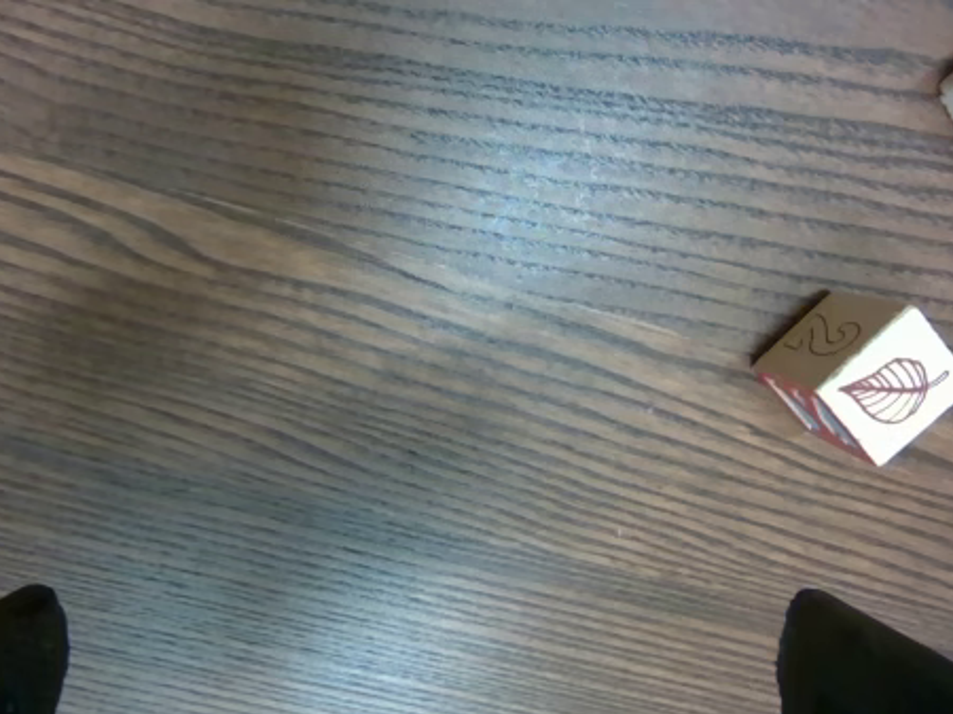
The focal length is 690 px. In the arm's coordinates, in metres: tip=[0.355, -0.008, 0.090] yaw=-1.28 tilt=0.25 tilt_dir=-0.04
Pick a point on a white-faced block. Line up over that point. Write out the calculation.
White-faced block: pixel (860, 369)
Where the gripper would land: (381, 427)
Offset right in the image ≈ 0.113 m
Offset up in the image ≈ 0.022 m
Image right, in the arm's axes = (cos(yaw), sin(yaw)) = (cos(-1.28), sin(-1.28)) = (0.287, -0.958)
Image up, in the arm's axes = (-sin(yaw), cos(yaw)) = (0.958, 0.287)
Move = offset right × image right + offset up × image up = 0.113 × (0.287, -0.958) + 0.022 × (0.958, 0.287) = (0.054, -0.102) m
Goal = tip + move = (0.355, -0.008) + (0.054, -0.102) = (0.409, -0.110) m
Distance to move = √(0.054² + (-0.102)²) = 0.115 m
Lined up to begin with (within 0.02 m)? 0.115 ≥ 0.02, so no
